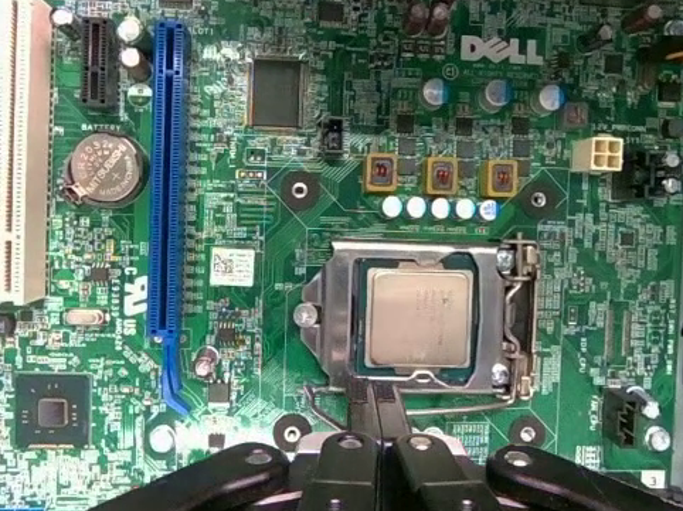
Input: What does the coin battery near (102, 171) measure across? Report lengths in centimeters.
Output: About 2.3cm
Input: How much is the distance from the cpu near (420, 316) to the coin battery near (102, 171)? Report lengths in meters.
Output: About 0.102m
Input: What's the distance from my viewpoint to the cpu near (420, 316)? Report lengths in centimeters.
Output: About 17.0cm
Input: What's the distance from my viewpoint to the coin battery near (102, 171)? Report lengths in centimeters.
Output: About 16.1cm
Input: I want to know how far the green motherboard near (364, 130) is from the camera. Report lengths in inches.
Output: About 6.8in
